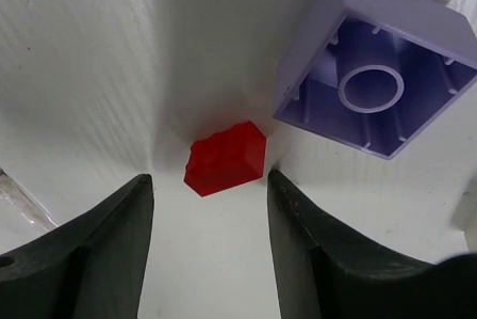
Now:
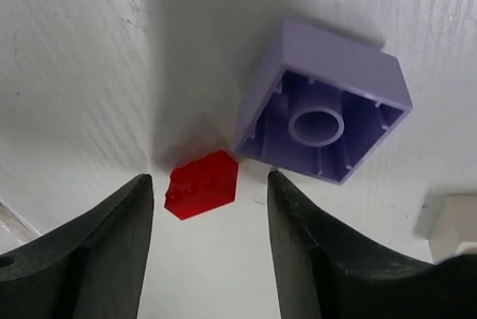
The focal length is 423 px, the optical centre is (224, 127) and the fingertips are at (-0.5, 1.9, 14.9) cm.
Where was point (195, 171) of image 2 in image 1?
[218, 143]
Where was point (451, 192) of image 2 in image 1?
out of view
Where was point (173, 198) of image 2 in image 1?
[193, 173]
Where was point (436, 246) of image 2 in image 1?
[472, 239]
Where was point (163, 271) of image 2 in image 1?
[172, 256]
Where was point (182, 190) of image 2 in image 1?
[204, 164]
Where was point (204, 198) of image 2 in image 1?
[228, 174]
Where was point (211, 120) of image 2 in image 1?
[241, 85]
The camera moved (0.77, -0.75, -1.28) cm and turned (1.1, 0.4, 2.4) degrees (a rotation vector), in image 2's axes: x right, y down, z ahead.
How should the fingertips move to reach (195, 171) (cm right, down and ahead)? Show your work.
In image 1: (218, 143)
Lens distortion: small
Without the rotation = (218, 143) rotated by (-1.1, -0.4, -2.4) degrees = (216, 151)
Parallax in x = 216 − 195 = 21 px
Pixels from centre = 216 − 224 = -8 px
Depth = (focal length × move right − pixels from centre × move ahead) / parallax = (423 × 0.77 − (-8) × (-1.28)) / 21 = (325.71 − 10.24) / 21 = 315.47 / 21 = 15.0 cm
Right of the camera = (x − centre x) × depth / focal length = (195 − 224) × 15.0 / 423 = -1.0 cm
Down from the camera = (y − centre y) × depth / focal length = (171 − 127) × 15.0 / 423 = 1.6 cm
Offset = (right, down, depth) − fingertips = (-1.0, 1.6, 15.0) − (-0.5, 1.9, 14.9) = (-0.5, -0.3, 0.1) cm
Would the fingertips close on that exact spot? yes
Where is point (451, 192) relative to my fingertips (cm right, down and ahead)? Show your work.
In image 1: out of view, so can't triangulate
Depth ≈ 14.8 cm
Right of the camera ≈ 8.1 cm
Down from the camera ≈ 2.3 cm
Offset = (right, down, depth) − fingertips = (8.1, 2.3, 14.8) − (-0.5, 1.9, 14.9) = (8.6, 0.4, -0.1) cm
Would the fingertips close on that exact spot? no
